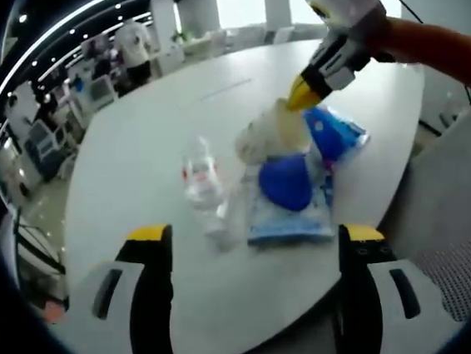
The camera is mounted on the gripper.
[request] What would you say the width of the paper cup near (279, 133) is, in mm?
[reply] Maybe 53 mm.
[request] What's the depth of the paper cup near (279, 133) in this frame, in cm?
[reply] It's roughly 18.1 cm from the lens.
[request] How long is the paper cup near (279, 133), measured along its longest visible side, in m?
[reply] I'd say 0.092 m.
